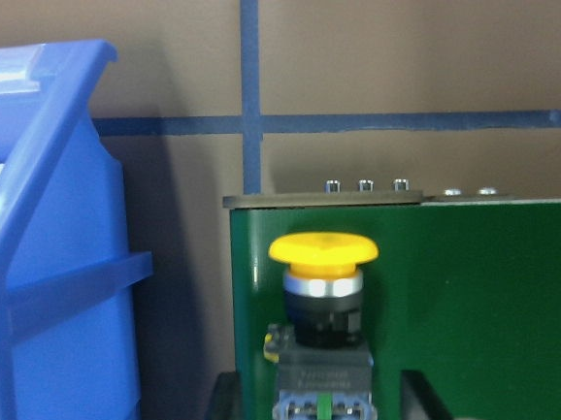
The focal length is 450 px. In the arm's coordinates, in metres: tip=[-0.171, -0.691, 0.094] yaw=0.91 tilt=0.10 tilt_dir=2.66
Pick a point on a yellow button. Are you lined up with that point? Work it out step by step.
Yellow button: at (323, 254)
Where the gripper would land: (318, 389)
Gap right in the image ≈ 0.003 m
Gap up in the image ≈ 0.049 m
Image right, in the arm's axes = (cos(yaw), sin(yaw)) = (cos(0.91), sin(0.91)) = (0.614, 0.790)
Image up, in the arm's axes = (-sin(yaw), cos(yaw)) = (-0.790, 0.614)
Move = gap right × image right + gap up × image up = 0.003 × (0.614, 0.790) + 0.049 × (-0.790, 0.614) = (-0.037, 0.032) m
New position = tip + move = (-0.171, -0.691) + (-0.037, 0.032) = (-0.208, -0.659) m
Length of the move = √((-0.037)² + 0.032²) = 0.049 m
Lined up (within 0.02 m)? 0.049 ≥ 0.02, so no
